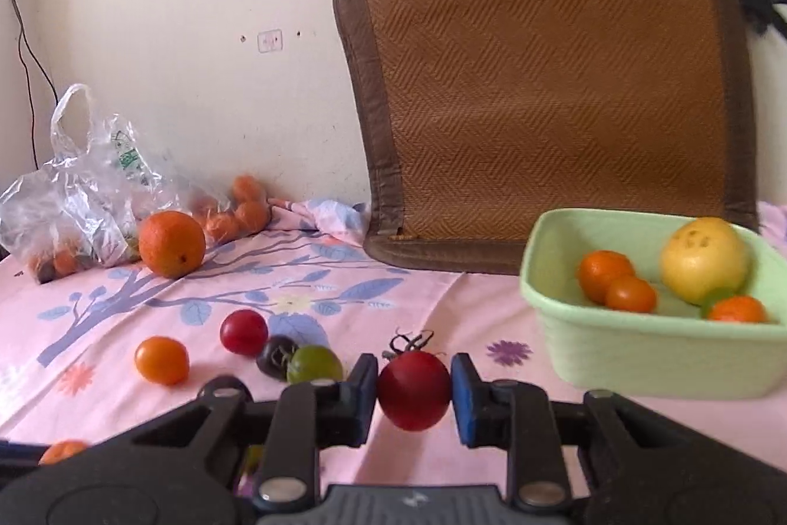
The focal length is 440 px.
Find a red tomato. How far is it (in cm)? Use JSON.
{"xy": [415, 389], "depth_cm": 12.5}
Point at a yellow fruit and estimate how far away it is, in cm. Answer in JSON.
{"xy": [704, 258], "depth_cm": 23.5}
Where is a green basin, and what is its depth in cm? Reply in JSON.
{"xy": [658, 353], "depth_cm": 17.1}
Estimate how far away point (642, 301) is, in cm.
23.5
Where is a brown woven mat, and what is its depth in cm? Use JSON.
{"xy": [546, 76], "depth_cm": 35.1}
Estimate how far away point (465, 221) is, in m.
0.420
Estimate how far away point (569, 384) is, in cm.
20.9
